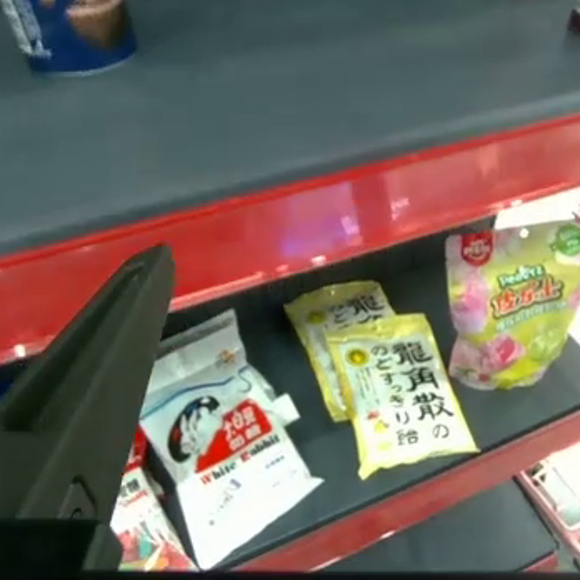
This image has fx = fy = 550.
Operator: How wide is the yellow candy bag at 409,422 from the gripper's point of view, in m? Round it.
Robot: Approx. 0.12 m.
Operator: Estimate the distance between the camera and the yellow candy bag at 409,422. Measure in m. Round it.
Robot: Approx. 0.60 m.
